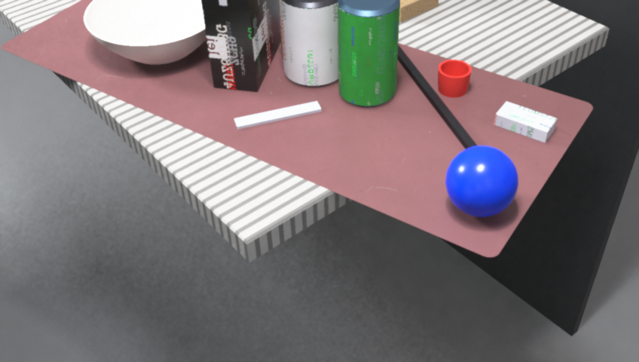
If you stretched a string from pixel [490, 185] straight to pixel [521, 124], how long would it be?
6 inches.
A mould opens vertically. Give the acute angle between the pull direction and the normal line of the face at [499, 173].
39 deg.
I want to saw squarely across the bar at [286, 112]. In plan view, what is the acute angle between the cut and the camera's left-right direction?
74 deg.
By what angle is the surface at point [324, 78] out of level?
90 deg.
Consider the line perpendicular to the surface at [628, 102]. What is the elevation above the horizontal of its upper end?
0 deg.
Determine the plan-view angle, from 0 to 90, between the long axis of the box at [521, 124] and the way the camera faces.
54 deg.
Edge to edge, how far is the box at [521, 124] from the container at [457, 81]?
2 inches.
